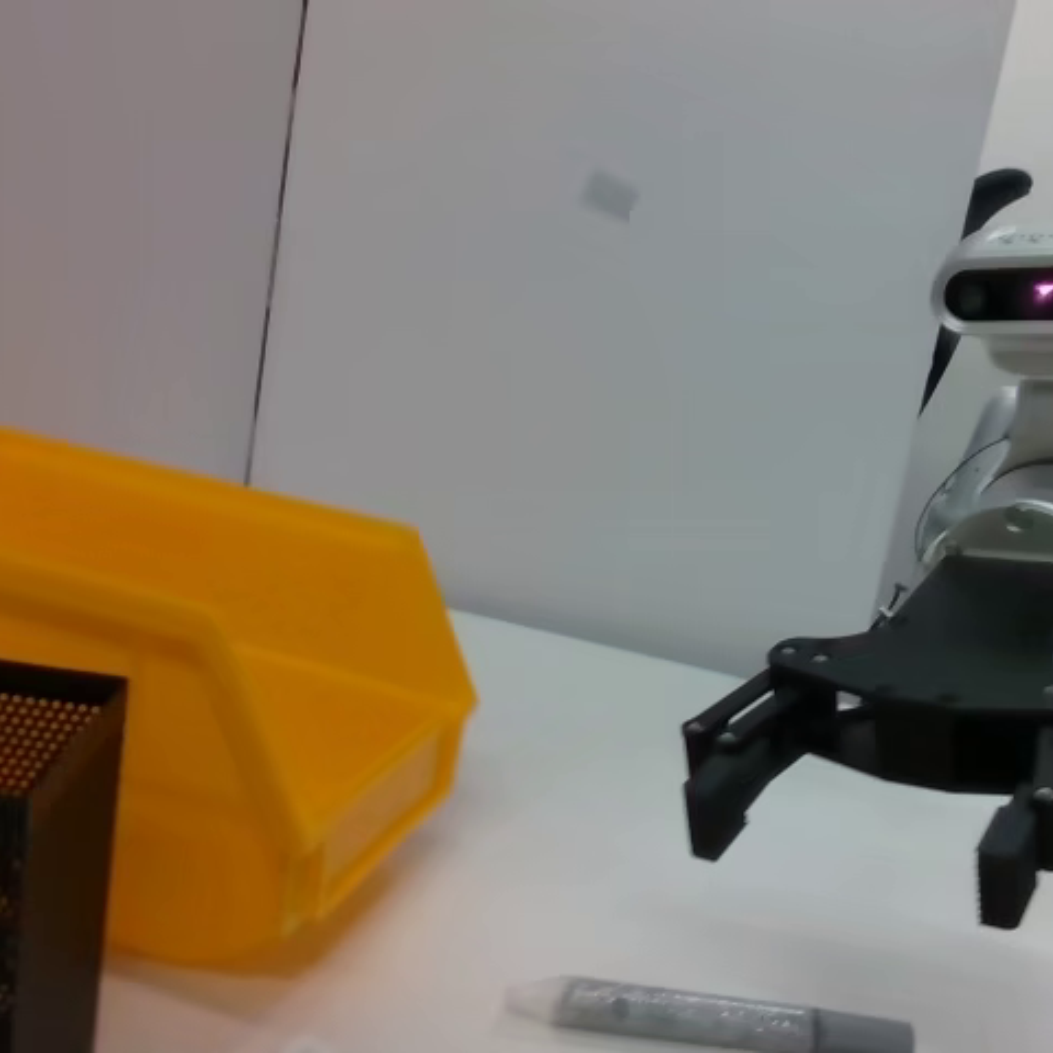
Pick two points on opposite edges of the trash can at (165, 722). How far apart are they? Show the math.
True span ≈ 17.5 cm
Edge pixels: (112, 950), (222, 482)
Apparent span = √((222 − 112)² + (950 − 482)²) = 481 px
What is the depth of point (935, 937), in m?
0.52
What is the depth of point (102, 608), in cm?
37.8
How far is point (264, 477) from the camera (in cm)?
84.2
